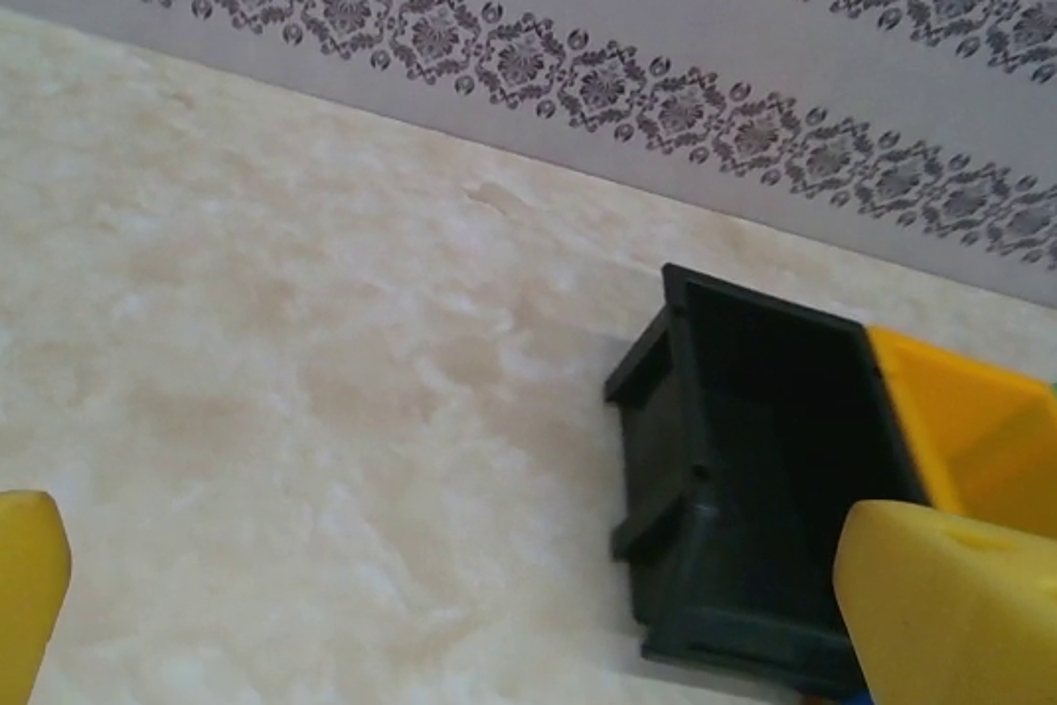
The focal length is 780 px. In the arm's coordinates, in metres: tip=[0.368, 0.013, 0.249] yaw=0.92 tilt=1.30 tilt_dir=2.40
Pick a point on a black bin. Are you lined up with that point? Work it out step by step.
Black bin: at (759, 425)
Where the gripper would land if lowered straight down: below the picture
Error right in the picture ~ 0.265 m
Error up in the picture ~ 0.220 m
Picture right, in the arm's axes = (cos(yaw), sin(yaw)) = (cos(0.92), sin(0.92)) = (0.606, 0.796)
Picture up, in the arm's axes = (-sin(yaw), cos(yaw)) = (-0.796, 0.606)
Move = error right * picture right + error up * picture up = 0.265 * (0.606, 0.796) + 0.220 * (-0.796, 0.606) = (-0.015, 0.344) m
Goal = tip + move = (0.368, 0.013) + (-0.015, 0.344) = (0.353, 0.357) m
Length of the move = sqrt((-0.015)**2 + 0.344**2) = 0.344 m
Lined up (within 0.02 m)? 0.344 >= 0.02, so no
